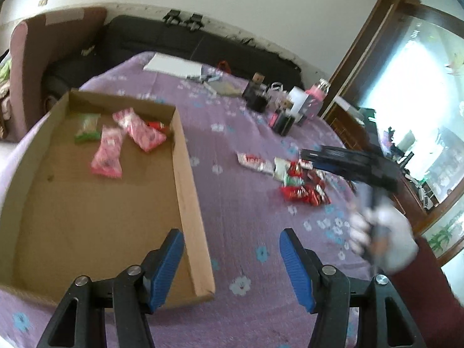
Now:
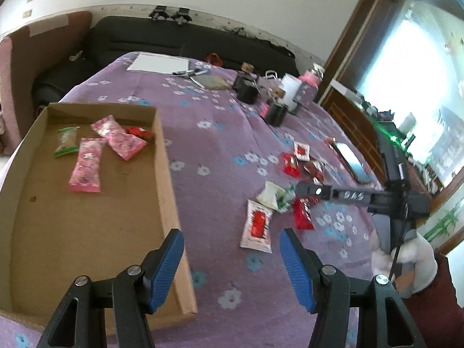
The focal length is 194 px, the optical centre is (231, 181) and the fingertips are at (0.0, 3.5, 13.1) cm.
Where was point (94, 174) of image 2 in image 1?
[116, 161]
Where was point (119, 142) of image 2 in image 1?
[140, 134]
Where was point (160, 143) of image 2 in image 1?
[179, 139]
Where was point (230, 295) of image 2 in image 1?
[241, 283]
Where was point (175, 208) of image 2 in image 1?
[194, 199]
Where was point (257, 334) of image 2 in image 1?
[265, 320]
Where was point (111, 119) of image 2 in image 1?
[131, 111]
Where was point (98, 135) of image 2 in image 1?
[119, 125]
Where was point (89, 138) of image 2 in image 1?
[111, 127]
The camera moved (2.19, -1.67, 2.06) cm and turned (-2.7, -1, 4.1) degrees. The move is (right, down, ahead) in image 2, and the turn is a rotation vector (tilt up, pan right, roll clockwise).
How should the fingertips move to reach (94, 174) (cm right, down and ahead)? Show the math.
In image 1: (116, 161)
Lens distortion: too large to triangulate
Depth: about 18.0 cm
Right of the camera: about -15.5 cm
Down from the camera: about -0.8 cm
Offset = (right, down, depth) - fingertips = (-15.5, -0.8, 18.0) - (0.0, 3.5, 13.1) = (-15.5, -4.3, 4.9) cm
Between the fingers? no
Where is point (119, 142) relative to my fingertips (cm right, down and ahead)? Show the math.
In image 1: (140, 134)
Lens distortion: too large to triangulate
Depth: about 22.9 cm
Right of the camera: about -15.2 cm
Down from the camera: about -5.3 cm
Offset = (right, down, depth) - fingertips = (-15.2, -5.3, 22.9) - (0.0, 3.5, 13.1) = (-15.2, -8.8, 9.8) cm
Between the fingers? no
